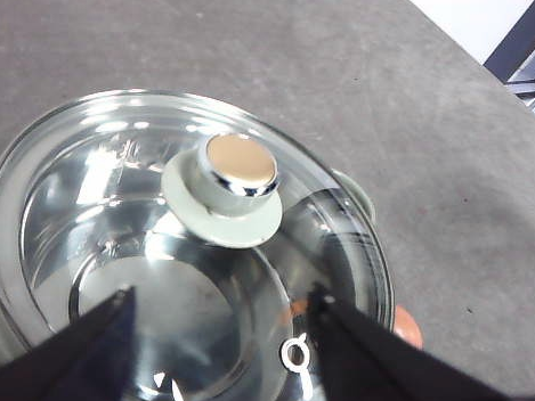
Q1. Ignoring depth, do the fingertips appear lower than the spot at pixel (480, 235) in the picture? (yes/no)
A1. Yes.

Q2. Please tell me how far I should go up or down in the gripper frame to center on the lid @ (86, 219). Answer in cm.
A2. Move 6.5 cm down.

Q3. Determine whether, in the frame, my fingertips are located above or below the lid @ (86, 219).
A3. The fingertips appear below the lid @ (86, 219) in the frame.

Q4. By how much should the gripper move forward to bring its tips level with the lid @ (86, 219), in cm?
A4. Estimated 20.8 cm.

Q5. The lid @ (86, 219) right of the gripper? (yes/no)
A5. no

